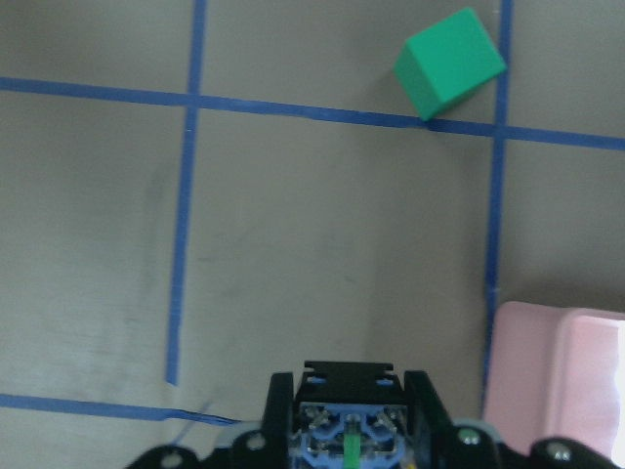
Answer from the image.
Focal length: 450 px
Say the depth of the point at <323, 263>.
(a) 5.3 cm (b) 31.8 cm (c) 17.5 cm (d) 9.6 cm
b
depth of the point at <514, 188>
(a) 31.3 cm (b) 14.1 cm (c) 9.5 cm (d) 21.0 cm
a
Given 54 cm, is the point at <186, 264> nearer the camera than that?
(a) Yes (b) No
a
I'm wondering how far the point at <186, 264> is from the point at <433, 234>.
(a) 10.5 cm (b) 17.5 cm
b
